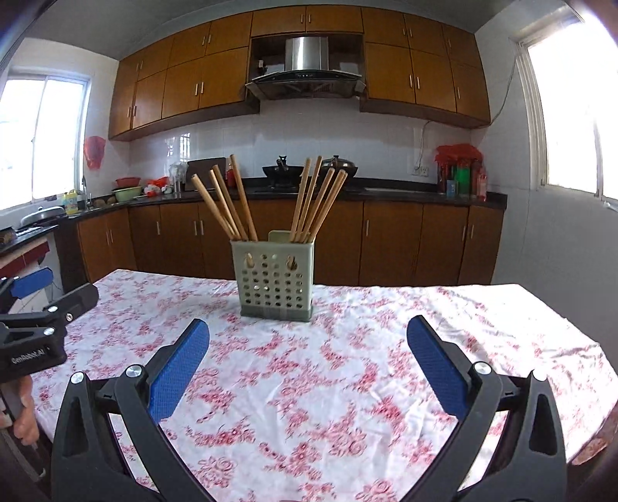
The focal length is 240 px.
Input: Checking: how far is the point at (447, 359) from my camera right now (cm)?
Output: Depth: 7.1 cm.
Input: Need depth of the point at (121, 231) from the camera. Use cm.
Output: That's 155.5 cm.
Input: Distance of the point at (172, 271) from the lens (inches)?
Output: I'd say 68.4 in.
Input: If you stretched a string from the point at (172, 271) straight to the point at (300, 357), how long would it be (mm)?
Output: About 1802 mm.
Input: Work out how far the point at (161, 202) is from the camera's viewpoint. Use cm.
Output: 157.5 cm from the camera.
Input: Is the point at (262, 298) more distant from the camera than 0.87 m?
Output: No
